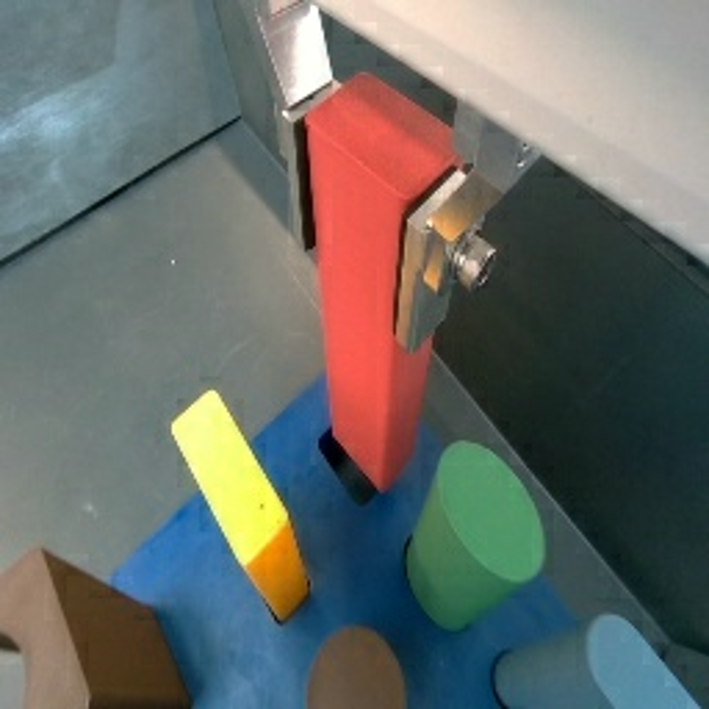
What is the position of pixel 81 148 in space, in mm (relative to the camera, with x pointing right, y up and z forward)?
(-256, 150, 414)

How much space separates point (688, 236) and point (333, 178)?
8.7 cm

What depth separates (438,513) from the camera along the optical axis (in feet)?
0.523

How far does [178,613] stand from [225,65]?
0.413 meters

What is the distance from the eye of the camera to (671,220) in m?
0.062

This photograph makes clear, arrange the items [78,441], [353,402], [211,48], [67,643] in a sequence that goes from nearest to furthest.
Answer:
[67,643] → [353,402] → [78,441] → [211,48]

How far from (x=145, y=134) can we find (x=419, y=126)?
407 millimetres

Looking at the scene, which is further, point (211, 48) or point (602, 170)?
point (211, 48)

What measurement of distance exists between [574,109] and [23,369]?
41.7cm

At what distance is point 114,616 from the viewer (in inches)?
7.00

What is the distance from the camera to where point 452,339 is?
13.35 inches

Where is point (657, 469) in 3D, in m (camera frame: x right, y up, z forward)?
(0.180, -0.050, 0.247)

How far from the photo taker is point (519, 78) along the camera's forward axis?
6.9 cm

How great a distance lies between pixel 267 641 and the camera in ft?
0.746

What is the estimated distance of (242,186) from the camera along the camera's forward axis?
435mm

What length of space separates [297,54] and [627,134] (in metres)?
0.091

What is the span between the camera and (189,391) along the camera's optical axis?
0.343 m

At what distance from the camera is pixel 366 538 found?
0.248 m

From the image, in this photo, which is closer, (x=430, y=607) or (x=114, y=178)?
(x=430, y=607)

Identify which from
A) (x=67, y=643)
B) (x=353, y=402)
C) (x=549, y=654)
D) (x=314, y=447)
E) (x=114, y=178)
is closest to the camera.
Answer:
(x=67, y=643)

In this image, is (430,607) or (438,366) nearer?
(430,607)

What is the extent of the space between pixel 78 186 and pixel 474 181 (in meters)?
0.434

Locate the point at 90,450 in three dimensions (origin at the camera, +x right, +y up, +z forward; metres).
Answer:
(-0.194, -0.054, 0.324)
